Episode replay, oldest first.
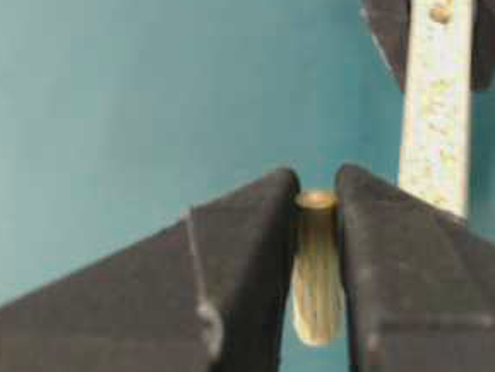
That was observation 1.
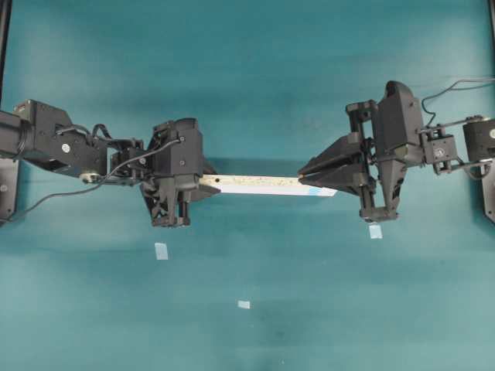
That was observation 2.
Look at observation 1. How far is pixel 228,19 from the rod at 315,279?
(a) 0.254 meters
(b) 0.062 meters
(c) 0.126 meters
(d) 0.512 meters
a
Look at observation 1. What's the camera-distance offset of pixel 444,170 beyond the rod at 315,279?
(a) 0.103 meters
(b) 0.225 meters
a
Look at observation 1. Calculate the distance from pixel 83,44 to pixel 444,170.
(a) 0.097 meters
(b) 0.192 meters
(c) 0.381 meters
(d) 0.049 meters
b
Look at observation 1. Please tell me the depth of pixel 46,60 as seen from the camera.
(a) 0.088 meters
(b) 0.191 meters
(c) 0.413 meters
c
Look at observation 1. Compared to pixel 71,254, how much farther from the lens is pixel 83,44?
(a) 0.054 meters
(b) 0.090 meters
a
